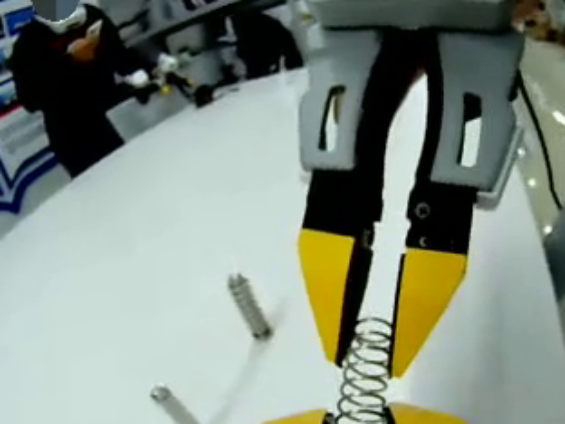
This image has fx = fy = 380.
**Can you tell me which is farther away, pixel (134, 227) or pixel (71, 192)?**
pixel (71, 192)

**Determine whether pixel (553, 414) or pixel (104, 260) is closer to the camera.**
pixel (553, 414)

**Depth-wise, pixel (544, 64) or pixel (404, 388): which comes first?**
pixel (404, 388)

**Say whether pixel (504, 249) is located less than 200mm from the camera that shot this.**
no

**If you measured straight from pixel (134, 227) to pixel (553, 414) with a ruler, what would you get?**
about 572mm

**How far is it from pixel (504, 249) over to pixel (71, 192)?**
about 1044mm

